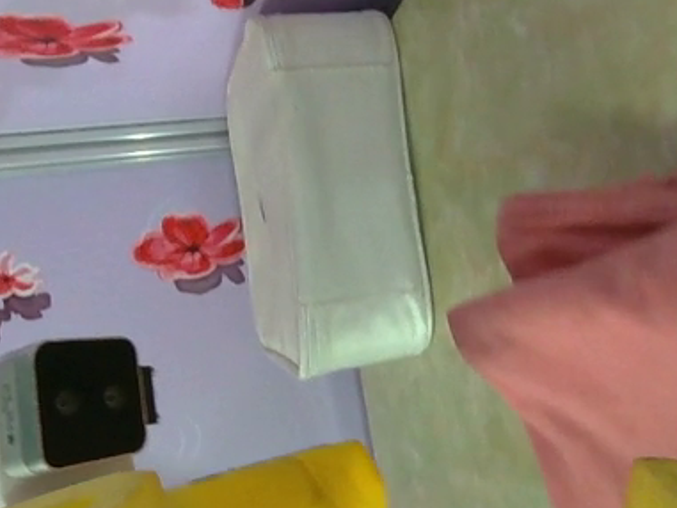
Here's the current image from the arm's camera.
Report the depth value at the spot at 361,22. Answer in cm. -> 46.6 centimetres
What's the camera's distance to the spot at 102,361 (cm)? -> 24.8 centimetres
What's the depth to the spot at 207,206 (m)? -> 0.752 metres
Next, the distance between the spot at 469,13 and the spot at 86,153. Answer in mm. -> 486 millimetres
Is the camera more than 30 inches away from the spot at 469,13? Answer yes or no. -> no
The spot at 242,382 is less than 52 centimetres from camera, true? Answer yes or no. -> no
